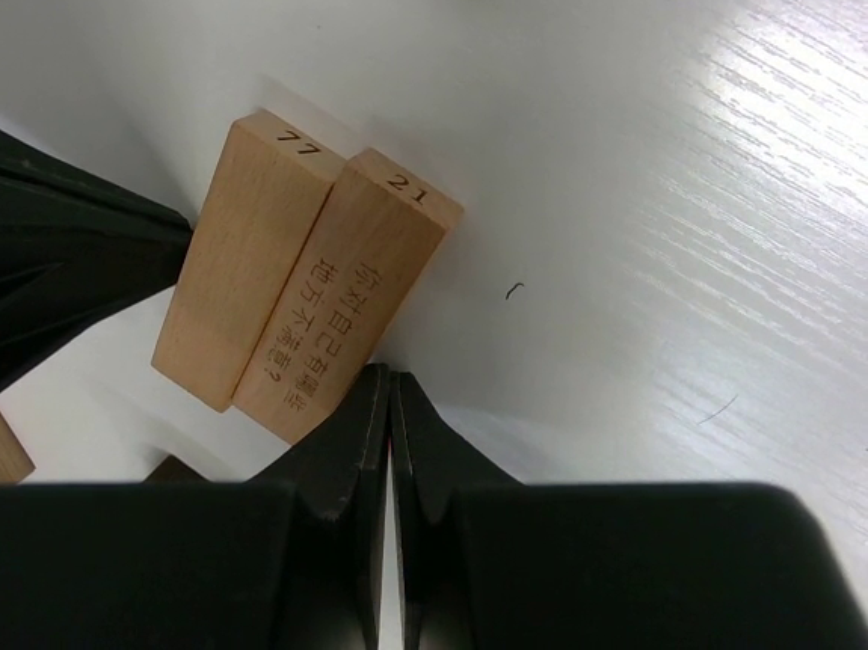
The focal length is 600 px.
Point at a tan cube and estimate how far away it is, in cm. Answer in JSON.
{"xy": [382, 223], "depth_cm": 11.8}
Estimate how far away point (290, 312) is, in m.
0.13
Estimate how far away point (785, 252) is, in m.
0.11
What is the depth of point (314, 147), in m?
0.13
